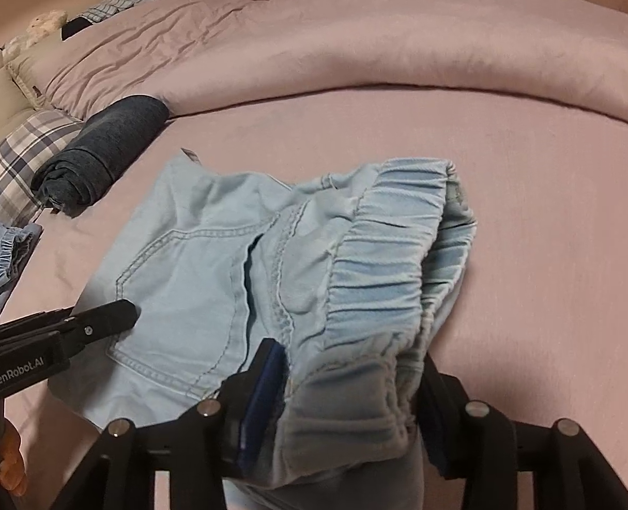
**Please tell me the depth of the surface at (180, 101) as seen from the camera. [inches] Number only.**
17.9

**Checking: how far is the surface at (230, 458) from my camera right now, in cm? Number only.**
6.6

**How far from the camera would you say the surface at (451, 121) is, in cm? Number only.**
25.3

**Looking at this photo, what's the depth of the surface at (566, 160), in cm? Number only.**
17.9

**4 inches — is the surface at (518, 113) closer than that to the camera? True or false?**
false

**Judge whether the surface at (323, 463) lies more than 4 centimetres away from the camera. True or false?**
true

